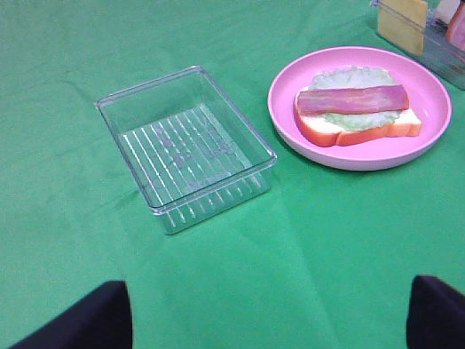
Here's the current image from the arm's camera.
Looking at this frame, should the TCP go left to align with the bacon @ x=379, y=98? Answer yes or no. no
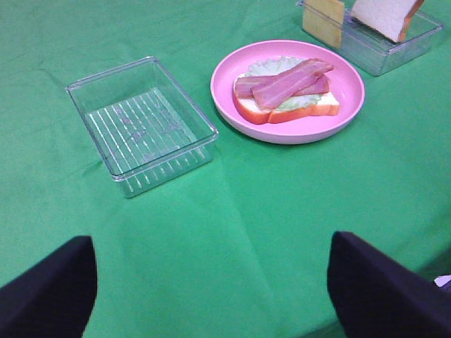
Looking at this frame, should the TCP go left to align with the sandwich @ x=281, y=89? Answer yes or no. no
